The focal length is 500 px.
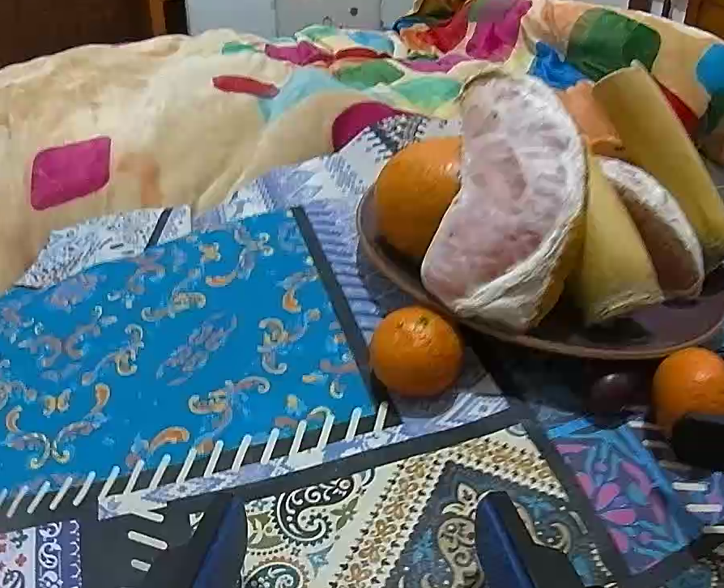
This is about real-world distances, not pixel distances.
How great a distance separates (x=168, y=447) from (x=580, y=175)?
0.588 feet

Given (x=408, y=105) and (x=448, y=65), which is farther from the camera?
(x=448, y=65)

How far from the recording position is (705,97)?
0.530 meters

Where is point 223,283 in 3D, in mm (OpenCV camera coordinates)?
(-67, -6, 236)

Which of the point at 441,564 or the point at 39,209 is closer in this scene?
the point at 441,564

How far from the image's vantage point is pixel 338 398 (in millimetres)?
178

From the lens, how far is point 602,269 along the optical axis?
0.174 m

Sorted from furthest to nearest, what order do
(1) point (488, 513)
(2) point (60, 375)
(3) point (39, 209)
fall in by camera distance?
(3) point (39, 209)
(2) point (60, 375)
(1) point (488, 513)

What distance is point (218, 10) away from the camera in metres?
1.673

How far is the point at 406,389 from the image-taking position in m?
0.170

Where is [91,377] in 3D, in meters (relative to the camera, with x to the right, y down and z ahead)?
(-0.116, 0.032, 0.189)

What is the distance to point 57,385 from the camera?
0.186 meters

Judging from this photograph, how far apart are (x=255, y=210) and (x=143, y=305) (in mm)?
200

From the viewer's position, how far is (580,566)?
0.122 metres

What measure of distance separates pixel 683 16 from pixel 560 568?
1.766 meters

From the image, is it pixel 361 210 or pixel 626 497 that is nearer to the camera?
pixel 626 497

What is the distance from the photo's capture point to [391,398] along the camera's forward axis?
7.01 inches

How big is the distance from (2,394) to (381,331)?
175mm

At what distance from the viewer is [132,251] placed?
350mm

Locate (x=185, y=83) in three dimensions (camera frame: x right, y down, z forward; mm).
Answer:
(-216, -270, 557)

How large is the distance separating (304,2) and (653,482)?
172.2cm

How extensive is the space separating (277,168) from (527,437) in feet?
1.095

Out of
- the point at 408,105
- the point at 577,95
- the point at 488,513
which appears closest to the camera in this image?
the point at 488,513
